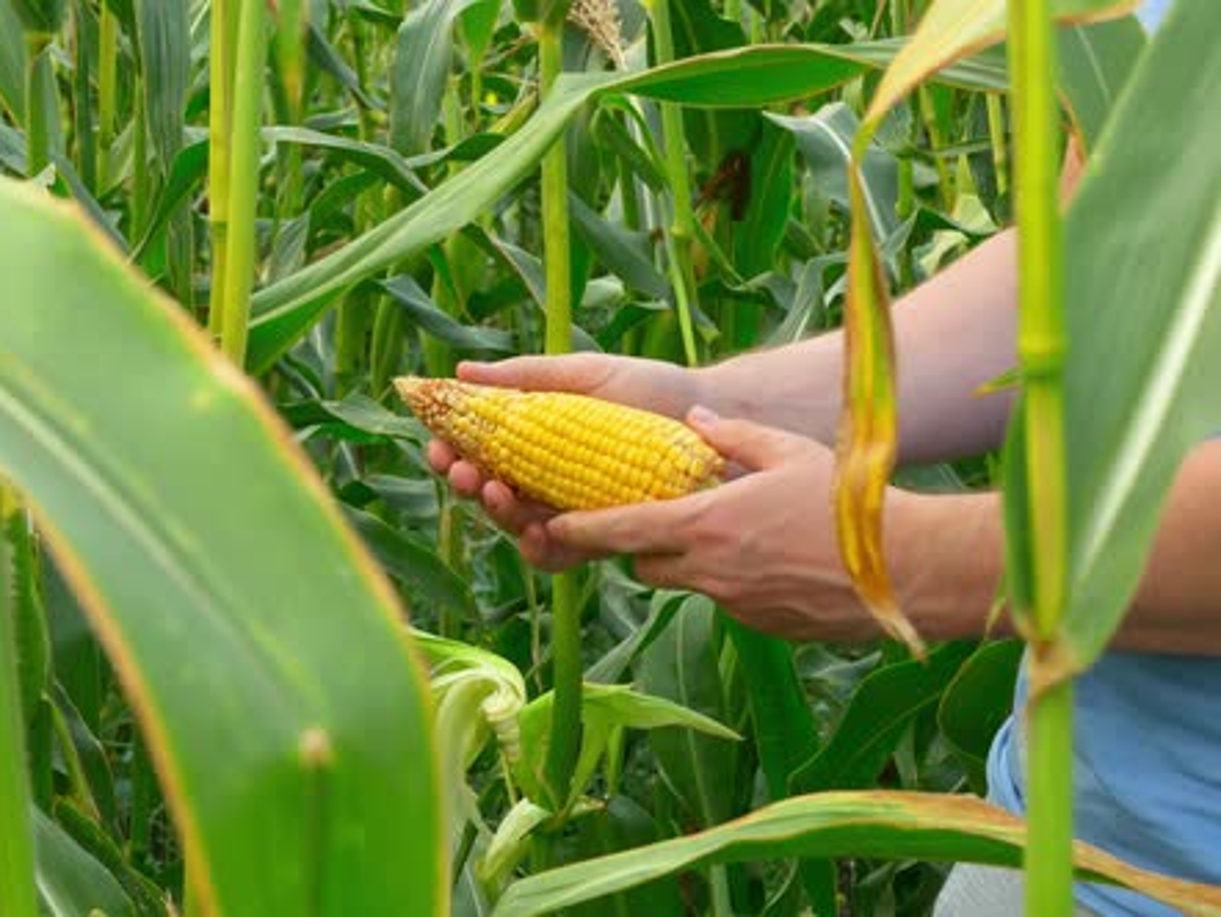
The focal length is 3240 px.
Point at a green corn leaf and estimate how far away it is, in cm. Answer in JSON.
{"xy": [526, 156], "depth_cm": 167.5}
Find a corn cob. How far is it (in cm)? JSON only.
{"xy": [564, 443], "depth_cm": 163.4}
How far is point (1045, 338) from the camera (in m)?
1.11
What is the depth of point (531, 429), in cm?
164.7
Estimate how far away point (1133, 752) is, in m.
1.58
